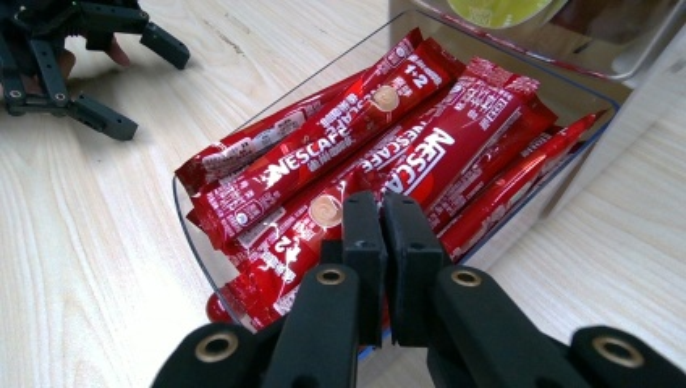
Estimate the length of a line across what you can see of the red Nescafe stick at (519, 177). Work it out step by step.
Real size ≈ 1.1 cm
Edge pixels: (509, 167), (529, 188)
Size in pixels = √((529 - 509)² + (188 - 167)²) = 29 px
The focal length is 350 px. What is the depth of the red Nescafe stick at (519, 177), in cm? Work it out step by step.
Depth = focal length · real size / size in pixels = 350 · 1.1 / 29 = 13.3 cm
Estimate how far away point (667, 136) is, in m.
0.237
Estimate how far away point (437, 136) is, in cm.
11.8
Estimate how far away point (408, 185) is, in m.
0.113
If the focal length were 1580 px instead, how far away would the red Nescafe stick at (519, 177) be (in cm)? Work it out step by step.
Depth = focal length · real size / size in pixels = 1580 · 1.1 / 29 = 59.9 cm
